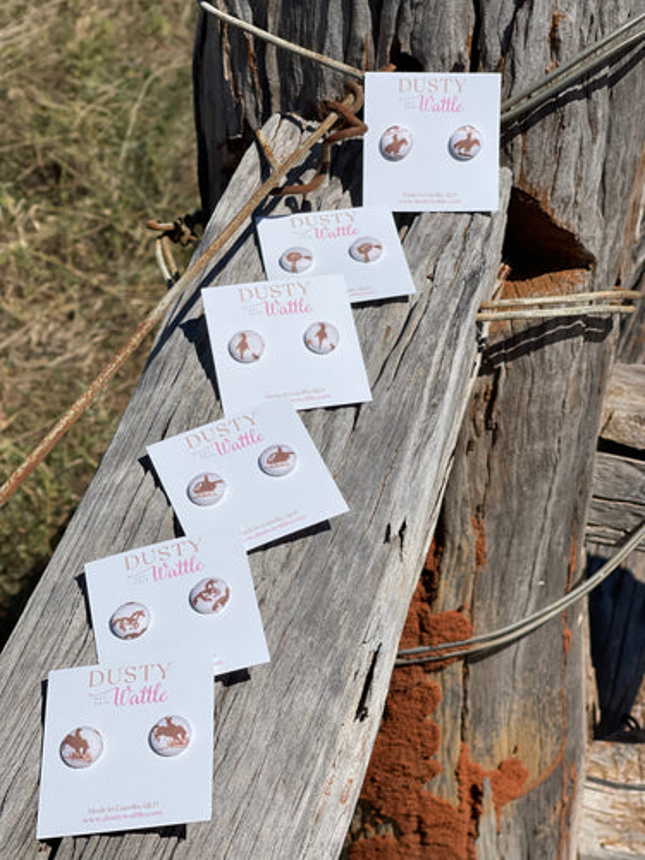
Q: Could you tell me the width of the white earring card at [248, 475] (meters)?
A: approx. 0.05 m
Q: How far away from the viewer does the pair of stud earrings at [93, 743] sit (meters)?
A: approx. 0.38 m
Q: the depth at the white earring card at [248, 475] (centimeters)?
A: approx. 41 cm
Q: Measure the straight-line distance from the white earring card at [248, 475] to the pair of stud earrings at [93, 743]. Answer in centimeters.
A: approx. 9 cm
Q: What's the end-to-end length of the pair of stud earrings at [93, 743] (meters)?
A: approx. 0.04 m
